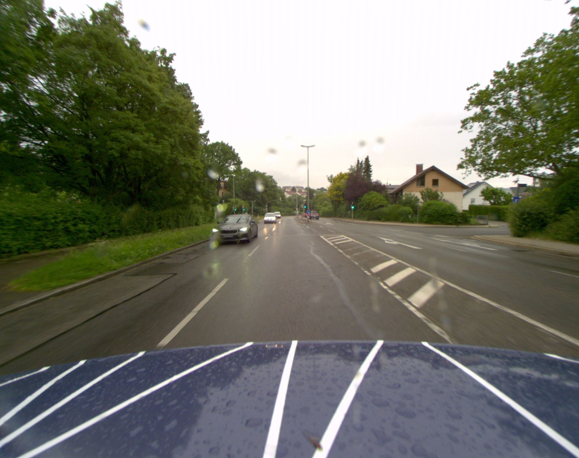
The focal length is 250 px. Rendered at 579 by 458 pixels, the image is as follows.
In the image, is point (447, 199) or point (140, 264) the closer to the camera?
point (140, 264)

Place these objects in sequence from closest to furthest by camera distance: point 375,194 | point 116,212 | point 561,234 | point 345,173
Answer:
point 561,234 → point 116,212 → point 375,194 → point 345,173

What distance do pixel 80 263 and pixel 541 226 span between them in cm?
2008

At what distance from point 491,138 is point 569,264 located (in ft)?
53.4

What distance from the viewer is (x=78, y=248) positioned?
36.0 feet

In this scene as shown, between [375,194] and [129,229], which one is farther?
[375,194]

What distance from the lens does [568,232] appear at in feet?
35.2

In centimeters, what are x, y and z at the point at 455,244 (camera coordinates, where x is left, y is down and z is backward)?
(-801, 72, -1206)

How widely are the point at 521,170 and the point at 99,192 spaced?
28946mm

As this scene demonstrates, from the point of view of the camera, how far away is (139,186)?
19.9 m

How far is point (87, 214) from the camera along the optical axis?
11.0 metres

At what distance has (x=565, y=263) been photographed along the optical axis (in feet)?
25.5

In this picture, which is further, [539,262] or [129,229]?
[129,229]

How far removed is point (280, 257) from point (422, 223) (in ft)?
88.0

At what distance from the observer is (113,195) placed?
15.1 metres

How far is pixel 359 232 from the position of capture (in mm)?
18986

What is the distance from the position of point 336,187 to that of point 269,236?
149 ft

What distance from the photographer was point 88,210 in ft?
37.3

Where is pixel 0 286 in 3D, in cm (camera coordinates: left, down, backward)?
(648, 128, -595)

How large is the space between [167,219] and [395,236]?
657 inches

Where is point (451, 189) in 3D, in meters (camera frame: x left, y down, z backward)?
(-27.24, -6.65, -41.56)

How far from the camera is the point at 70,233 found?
10.2 m

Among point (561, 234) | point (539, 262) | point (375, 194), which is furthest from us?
point (375, 194)
